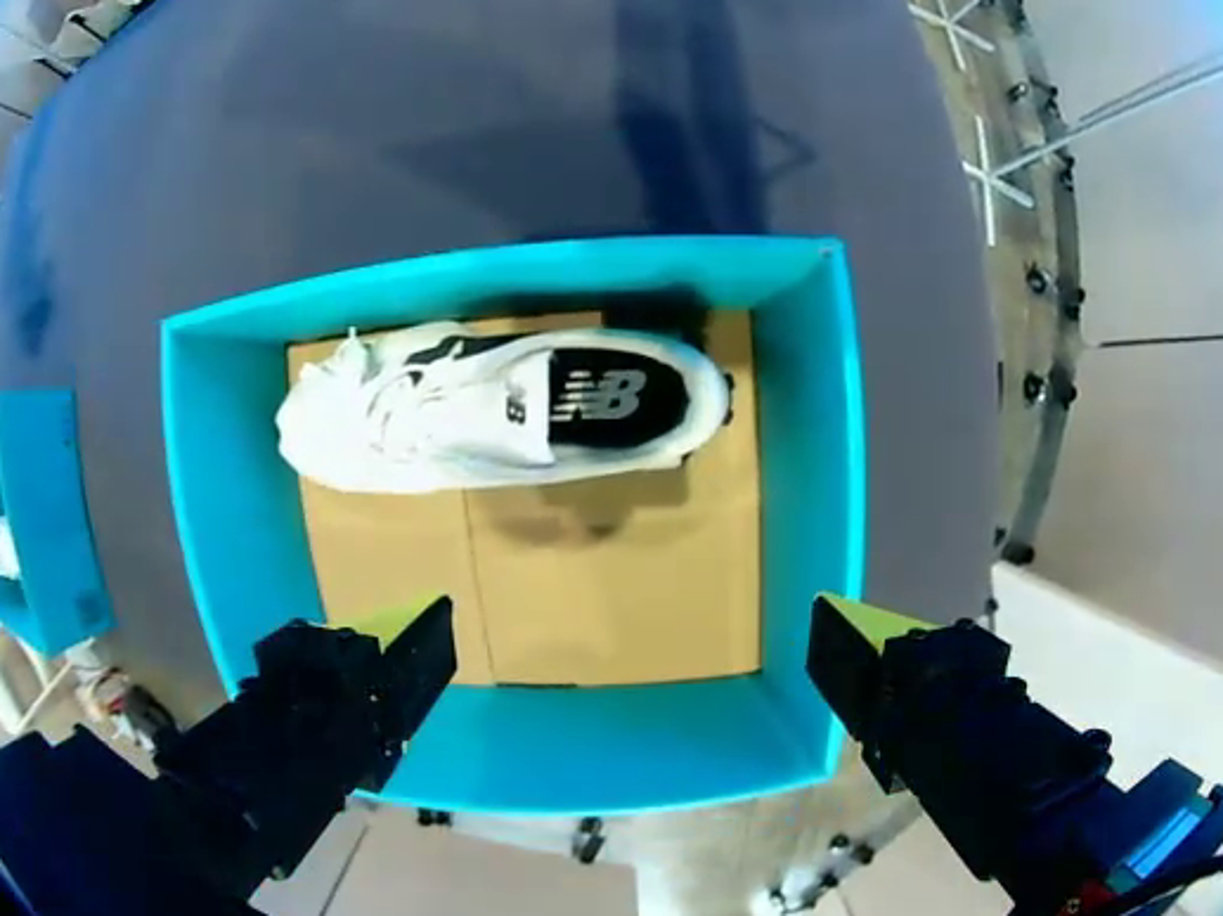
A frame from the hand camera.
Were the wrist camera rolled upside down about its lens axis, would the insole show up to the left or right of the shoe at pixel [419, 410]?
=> Left
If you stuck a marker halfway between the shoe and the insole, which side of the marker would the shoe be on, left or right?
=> Left
